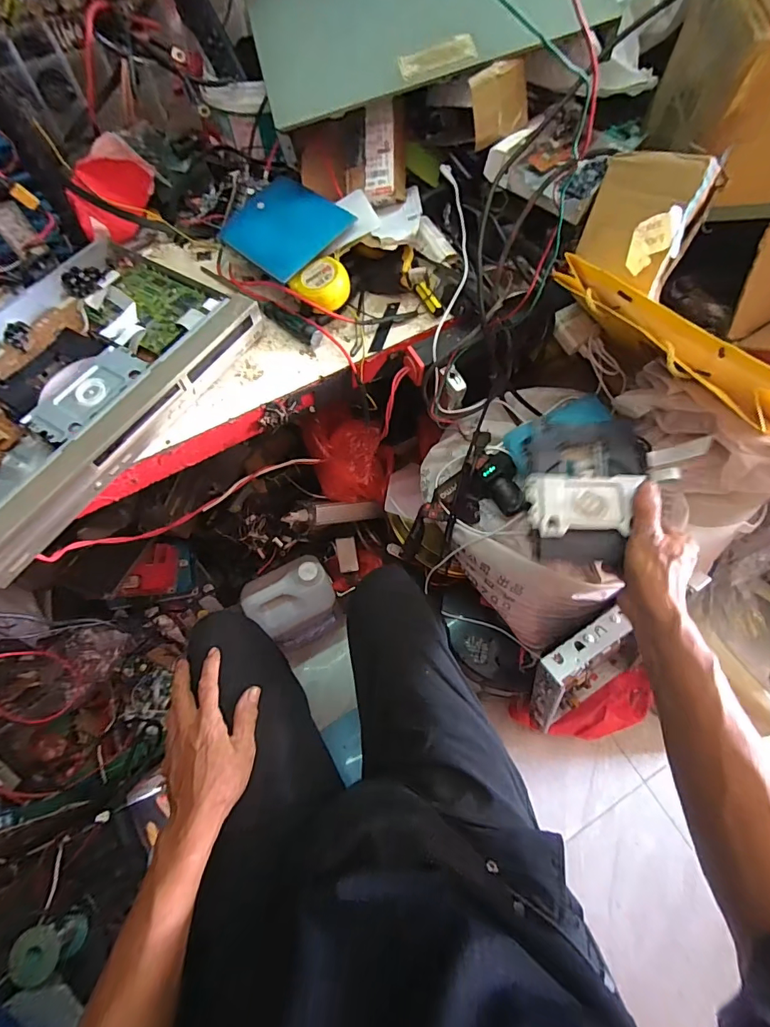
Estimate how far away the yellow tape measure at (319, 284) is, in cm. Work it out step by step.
Endpoints: (305, 267), (342, 308)
Real size ≈ 7.2 cm
Size in pixels = √((342 - 305)² + (308 - 267)²) = 55 px
Focal length ≈ 450 px
Depth = focal length × real size / size in pixels = 450 × 7.2 / 55 = 58.9 cm
